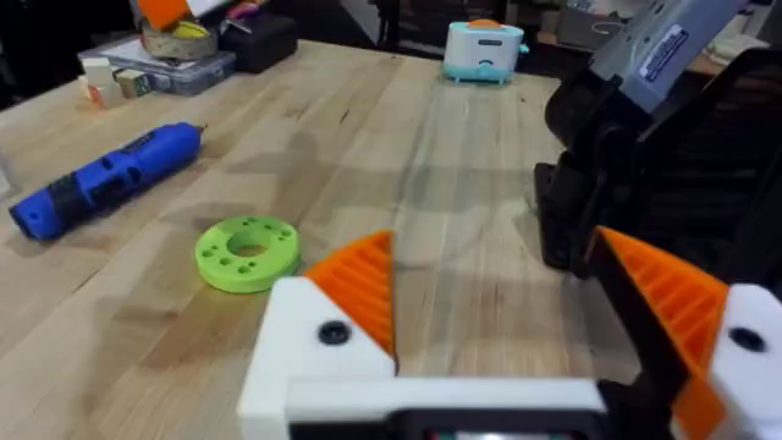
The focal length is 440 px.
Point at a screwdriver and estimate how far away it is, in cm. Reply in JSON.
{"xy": [105, 180], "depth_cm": 42.3}
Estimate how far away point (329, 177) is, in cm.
52.3
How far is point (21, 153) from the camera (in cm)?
50.7
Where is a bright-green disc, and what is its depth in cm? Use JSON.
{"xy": [246, 252], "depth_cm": 40.5}
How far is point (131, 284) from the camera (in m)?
0.366
